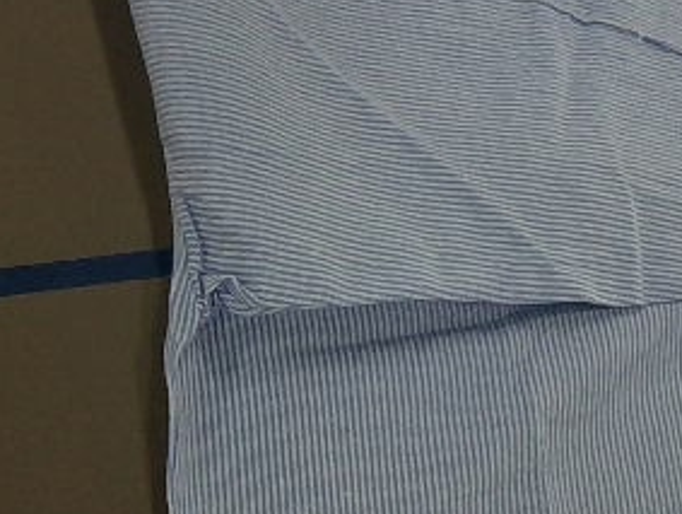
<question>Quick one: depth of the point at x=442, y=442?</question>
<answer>0.382 metres</answer>
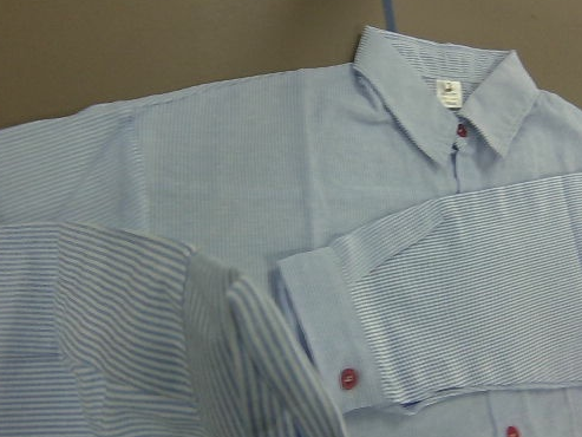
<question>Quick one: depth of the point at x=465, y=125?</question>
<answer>0.459 metres</answer>
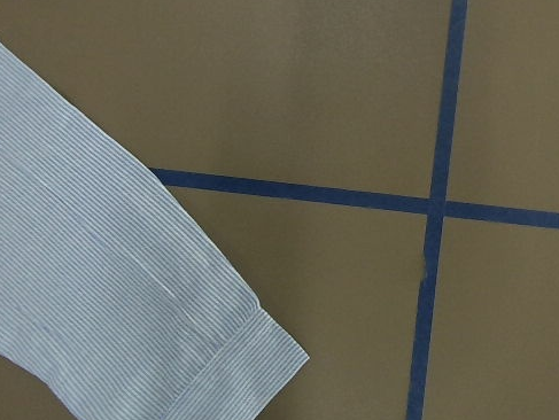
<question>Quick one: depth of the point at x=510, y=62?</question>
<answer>0.324 metres</answer>
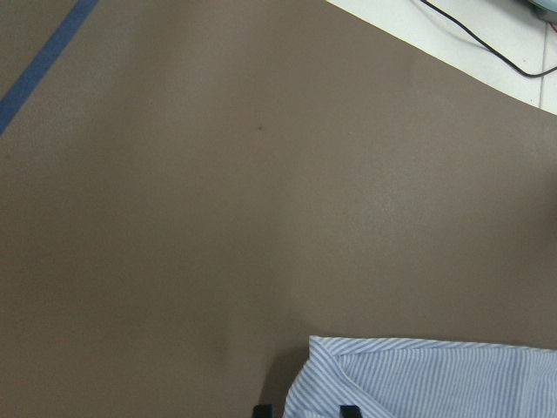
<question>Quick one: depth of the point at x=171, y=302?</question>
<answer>0.195 metres</answer>
